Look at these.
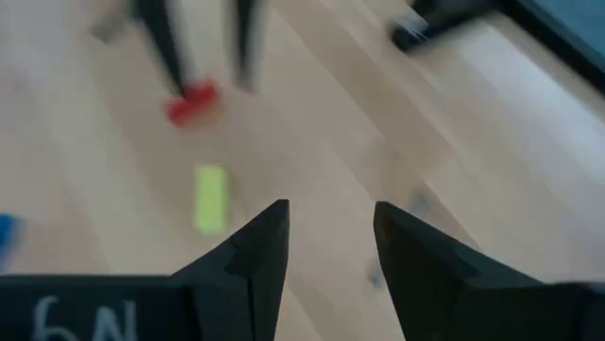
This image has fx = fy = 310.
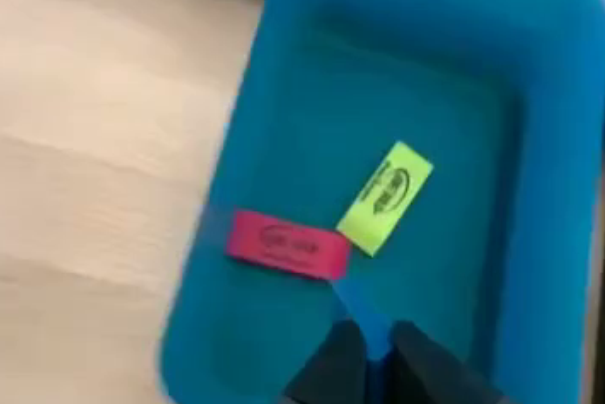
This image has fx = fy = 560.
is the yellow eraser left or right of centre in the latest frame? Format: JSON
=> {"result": "right"}
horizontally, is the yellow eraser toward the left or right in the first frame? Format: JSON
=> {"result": "left"}
